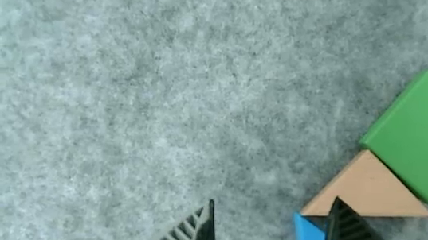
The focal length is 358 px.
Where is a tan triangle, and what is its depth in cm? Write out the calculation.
Location: (368, 194)
Opposite edges: (365, 150), (365, 215)
Size in pixels = 215 - 150 = 65 px
Real size ≈ 2.4 cm
Depth = focal length × real size / size in pixels = 358 × 2.4 / 65 = 13.2 cm
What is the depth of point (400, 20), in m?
0.135
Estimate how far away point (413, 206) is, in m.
0.129
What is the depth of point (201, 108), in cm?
13.8
